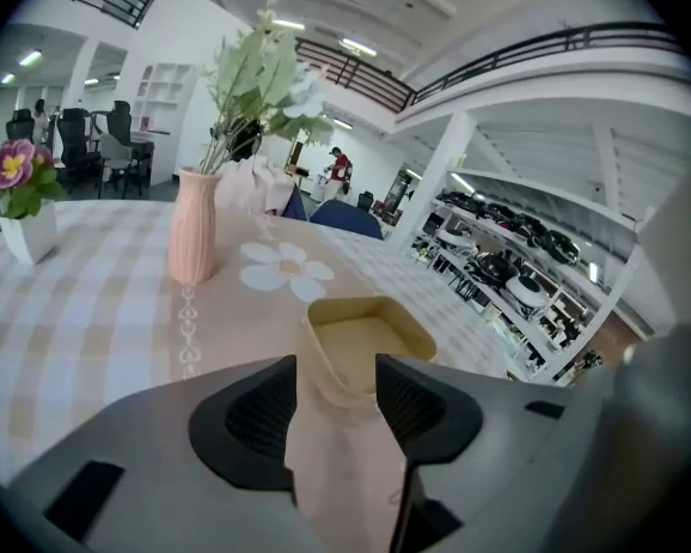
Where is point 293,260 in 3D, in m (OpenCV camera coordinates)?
(-0.098, -0.031, 0.332)

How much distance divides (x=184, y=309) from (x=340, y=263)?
312 mm

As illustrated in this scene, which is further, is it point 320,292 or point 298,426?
point 320,292

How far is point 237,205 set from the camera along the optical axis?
1.662ft

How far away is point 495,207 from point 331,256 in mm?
1709

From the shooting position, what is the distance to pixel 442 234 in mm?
1724

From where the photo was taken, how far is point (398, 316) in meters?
0.265

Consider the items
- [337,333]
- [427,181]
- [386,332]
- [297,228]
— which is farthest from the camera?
[427,181]

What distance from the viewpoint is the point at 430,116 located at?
82.72 inches

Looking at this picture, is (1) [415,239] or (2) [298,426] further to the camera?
(1) [415,239]

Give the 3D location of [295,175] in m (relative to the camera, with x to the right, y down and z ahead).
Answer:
(-0.676, -1.402, 2.238)

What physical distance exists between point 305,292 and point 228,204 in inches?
18.60

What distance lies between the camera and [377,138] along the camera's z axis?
4.320 metres

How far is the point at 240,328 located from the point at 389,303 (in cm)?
20.3

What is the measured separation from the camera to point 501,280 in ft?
3.621

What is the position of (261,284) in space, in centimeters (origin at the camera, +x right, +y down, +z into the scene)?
(-11.8, 1.1, 23.9)

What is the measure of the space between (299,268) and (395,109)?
4909 mm

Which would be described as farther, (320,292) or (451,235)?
(451,235)

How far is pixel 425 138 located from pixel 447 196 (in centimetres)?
263.9

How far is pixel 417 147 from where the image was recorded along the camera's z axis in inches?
154.25

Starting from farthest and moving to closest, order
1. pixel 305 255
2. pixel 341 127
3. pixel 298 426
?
1. pixel 341 127
2. pixel 305 255
3. pixel 298 426

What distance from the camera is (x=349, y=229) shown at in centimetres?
80.8

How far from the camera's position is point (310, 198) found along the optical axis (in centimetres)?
480.5
